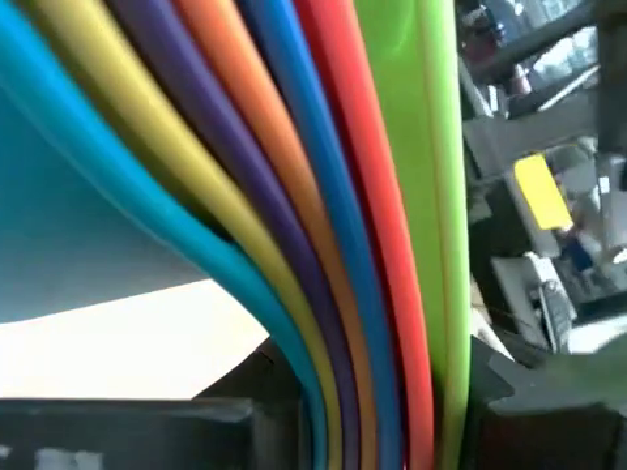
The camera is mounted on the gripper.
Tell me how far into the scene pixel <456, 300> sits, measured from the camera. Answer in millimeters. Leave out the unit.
64
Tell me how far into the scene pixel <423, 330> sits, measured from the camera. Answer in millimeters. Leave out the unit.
62
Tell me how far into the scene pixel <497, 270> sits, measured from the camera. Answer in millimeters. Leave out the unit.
794
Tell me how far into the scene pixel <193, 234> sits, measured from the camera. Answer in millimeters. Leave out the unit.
56
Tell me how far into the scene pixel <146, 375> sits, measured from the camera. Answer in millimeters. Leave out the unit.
218
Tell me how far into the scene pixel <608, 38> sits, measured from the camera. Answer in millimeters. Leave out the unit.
183
